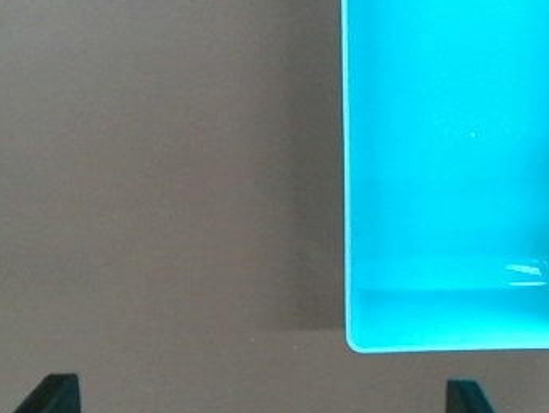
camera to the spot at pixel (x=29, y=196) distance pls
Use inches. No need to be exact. 24 in
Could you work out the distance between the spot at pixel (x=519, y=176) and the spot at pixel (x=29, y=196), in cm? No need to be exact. 45 cm
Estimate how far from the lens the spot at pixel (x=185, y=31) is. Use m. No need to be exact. 0.55 m
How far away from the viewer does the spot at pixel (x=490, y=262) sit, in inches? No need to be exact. 23 in
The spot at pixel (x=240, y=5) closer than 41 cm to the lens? No
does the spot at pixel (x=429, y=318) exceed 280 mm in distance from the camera Yes
